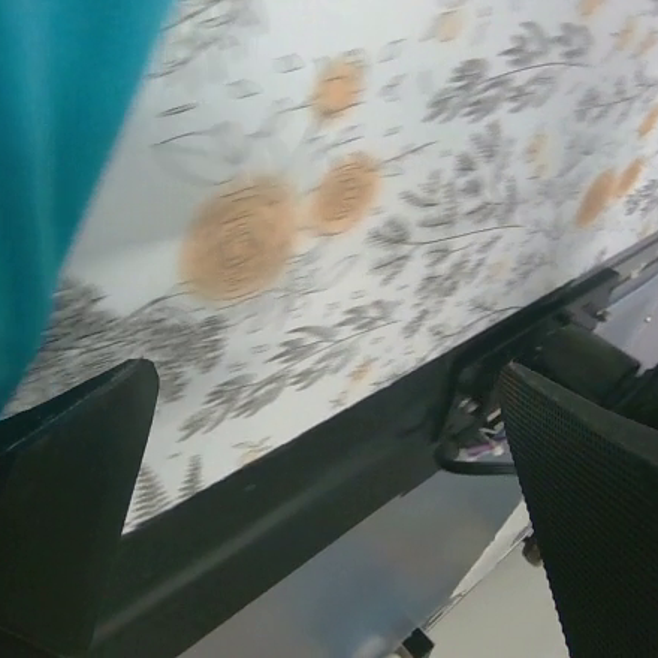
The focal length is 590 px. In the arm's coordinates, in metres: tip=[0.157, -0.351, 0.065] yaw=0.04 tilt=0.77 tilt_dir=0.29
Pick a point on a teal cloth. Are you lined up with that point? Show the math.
Teal cloth: pixel (5, 48)
Going straight down, the gripper lands at: (209, 284)
Offset right in the picture ≈ -0.037 m
Offset up in the picture ≈ 0.079 m
Picture right, in the arm's axes = (cos(yaw), sin(yaw)) = (cos(0.04), sin(0.04)) = (0.999, 0.040)
Picture up, in the arm's axes = (-sin(yaw), cos(yaw)) = (-0.040, 0.999)
Move = offset right × picture right + offset up × picture up = -0.037 × (0.999, 0.040) + 0.079 × (-0.040, 0.999) = (-0.040, 0.077) m
Goal = tip + move = (0.157, -0.351) + (-0.040, 0.077) = (0.117, -0.274) m
Length of the move = √((-0.040)² + 0.077²) = 0.087 m
Lined up (within 0.02 m)? 0.087 ≥ 0.02, so no
